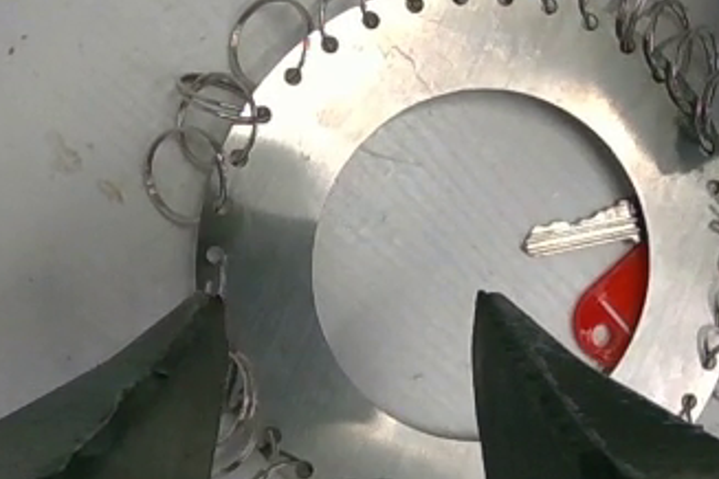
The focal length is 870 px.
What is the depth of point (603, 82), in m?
0.22
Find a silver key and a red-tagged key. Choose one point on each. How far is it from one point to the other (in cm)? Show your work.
Silver key: pixel (618, 223), depth ≈ 22.4 cm
Red-tagged key: pixel (607, 310), depth ≈ 22.3 cm
Difference across the image ≈ 2.3 cm
Depth difference = 22.4 − 22.3 = 0.1 cm
Straight-line distance = √(difference across the image² + depth difference²) = √(2.3² + 0.1²) = 2.3 cm
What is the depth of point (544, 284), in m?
0.22
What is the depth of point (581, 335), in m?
0.22
